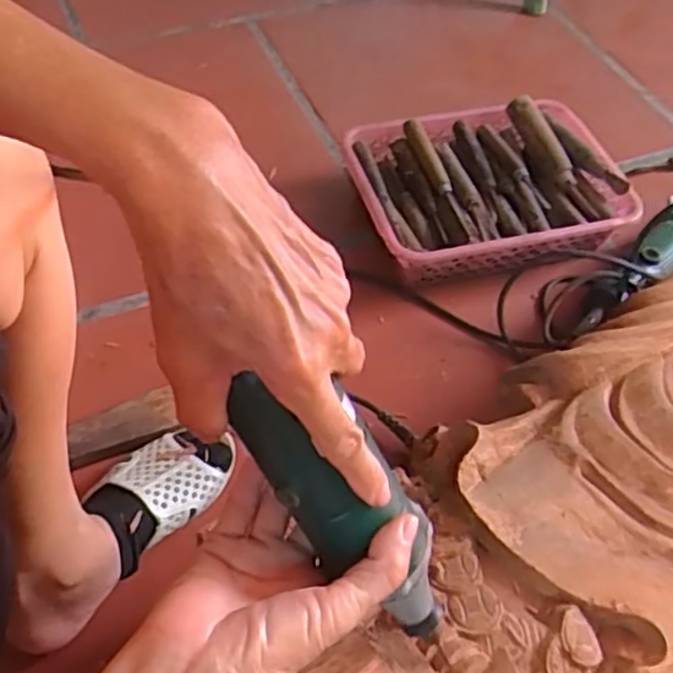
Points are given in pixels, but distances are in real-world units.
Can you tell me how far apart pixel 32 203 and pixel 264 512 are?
19.6cm

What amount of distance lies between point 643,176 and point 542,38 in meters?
0.314

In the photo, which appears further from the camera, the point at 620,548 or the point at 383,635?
the point at 620,548

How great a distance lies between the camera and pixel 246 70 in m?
1.105

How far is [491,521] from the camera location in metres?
0.470

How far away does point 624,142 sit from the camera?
42.58 inches

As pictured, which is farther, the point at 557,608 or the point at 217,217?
the point at 557,608

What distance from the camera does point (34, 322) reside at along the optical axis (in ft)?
1.263

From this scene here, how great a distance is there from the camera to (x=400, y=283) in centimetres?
85.4

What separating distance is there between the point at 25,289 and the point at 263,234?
0.550 feet

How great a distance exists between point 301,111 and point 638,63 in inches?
23.66

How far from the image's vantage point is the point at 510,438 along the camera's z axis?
0.552 meters

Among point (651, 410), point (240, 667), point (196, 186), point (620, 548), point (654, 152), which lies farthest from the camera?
point (654, 152)

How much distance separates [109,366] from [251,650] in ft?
1.779

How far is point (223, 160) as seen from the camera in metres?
0.261

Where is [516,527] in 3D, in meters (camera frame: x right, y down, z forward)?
(0.119, 0.126, 0.474)

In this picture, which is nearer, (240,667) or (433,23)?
(240,667)

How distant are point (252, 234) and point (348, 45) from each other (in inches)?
40.85

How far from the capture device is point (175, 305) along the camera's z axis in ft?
0.862

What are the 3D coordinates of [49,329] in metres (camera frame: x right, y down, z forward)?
(-0.157, -0.004, 0.395)

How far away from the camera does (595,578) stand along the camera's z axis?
0.471m

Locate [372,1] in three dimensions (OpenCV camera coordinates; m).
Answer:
(0.063, -0.587, 1.265)

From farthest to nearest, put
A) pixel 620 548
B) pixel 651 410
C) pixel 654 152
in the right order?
pixel 654 152
pixel 651 410
pixel 620 548
